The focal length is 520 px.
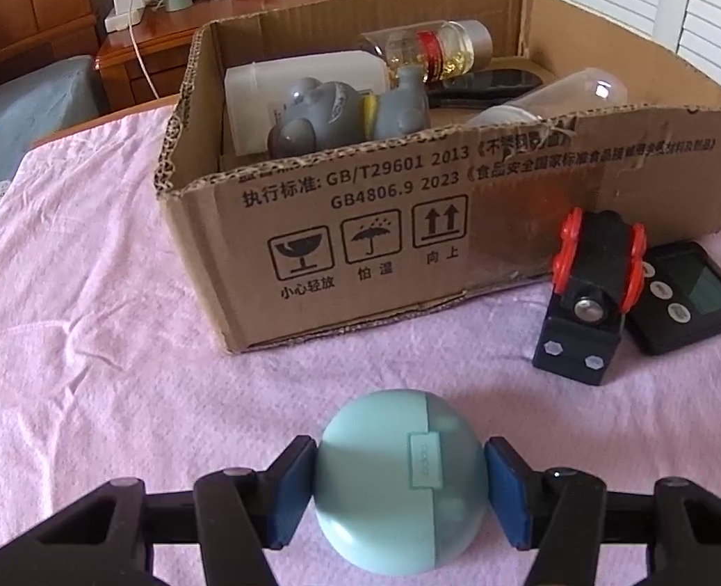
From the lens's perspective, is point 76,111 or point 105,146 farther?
point 76,111

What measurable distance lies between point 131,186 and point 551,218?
0.243 metres

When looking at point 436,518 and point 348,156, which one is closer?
point 436,518

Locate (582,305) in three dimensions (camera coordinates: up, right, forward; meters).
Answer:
(-0.003, 0.070, 0.153)

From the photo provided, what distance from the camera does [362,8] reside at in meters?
0.338

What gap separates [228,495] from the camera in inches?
3.55

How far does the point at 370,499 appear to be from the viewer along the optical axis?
12.7 centimetres

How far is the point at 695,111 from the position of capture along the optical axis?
0.534 ft

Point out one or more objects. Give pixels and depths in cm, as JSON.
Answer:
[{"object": "light blue round earbud case", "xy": [401, 477], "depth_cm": 12.9}, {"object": "nightstand", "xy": [158, 39], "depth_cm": 75.4}, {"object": "black digital timer", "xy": [690, 296], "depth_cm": 19.4}, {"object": "cardboard box", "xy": [338, 220], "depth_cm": 16.4}]

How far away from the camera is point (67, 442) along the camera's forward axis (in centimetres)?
17.3

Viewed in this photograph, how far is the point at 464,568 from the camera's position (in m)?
0.133

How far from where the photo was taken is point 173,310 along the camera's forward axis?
21.9 centimetres

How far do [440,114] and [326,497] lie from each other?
242 millimetres

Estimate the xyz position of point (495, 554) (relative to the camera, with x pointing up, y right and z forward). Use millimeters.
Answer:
(-77, 39, 136)

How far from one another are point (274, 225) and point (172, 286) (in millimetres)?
92

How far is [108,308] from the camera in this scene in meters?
0.220

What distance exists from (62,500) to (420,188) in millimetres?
168

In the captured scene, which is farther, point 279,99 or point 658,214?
point 279,99
